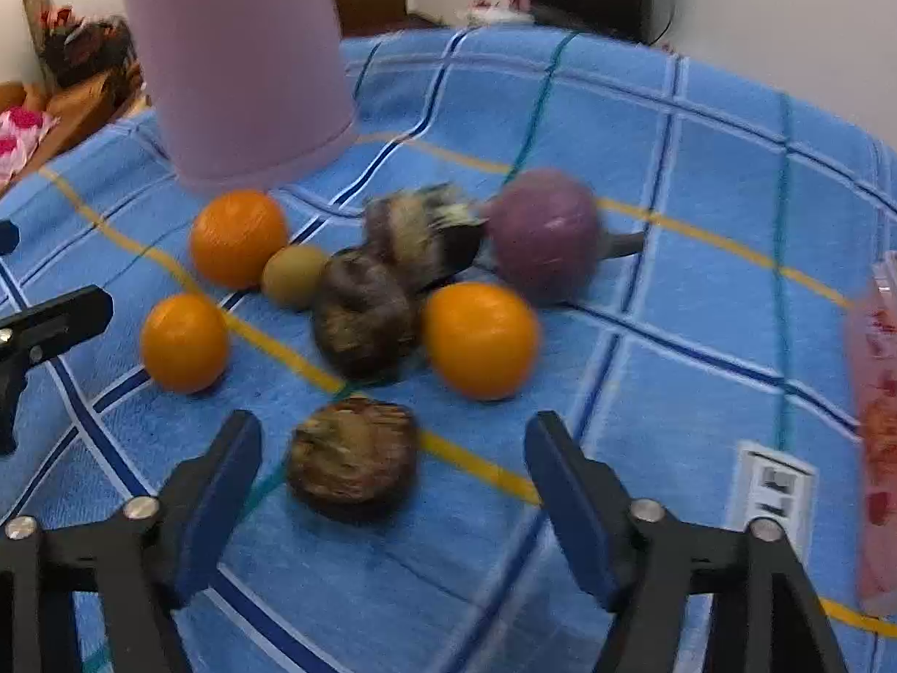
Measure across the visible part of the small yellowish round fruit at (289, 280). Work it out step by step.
Physical size ≈ 2.6 cm
Endpoints: (280, 305), (302, 245)
Apparent size = sqrt((302 - 280)^2 + (305 - 245)^2) = 64 px
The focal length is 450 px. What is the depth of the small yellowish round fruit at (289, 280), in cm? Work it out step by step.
Depth = focal length * physical size / apparent size = 450 * 2.6 / 64 = 18.3 cm
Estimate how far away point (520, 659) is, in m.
0.086
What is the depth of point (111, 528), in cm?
6.1
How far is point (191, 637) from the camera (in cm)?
9.4
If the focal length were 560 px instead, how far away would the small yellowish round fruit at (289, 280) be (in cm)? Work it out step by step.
Depth = focal length * physical size / apparent size = 560 * 2.6 / 64 = 22.8 cm
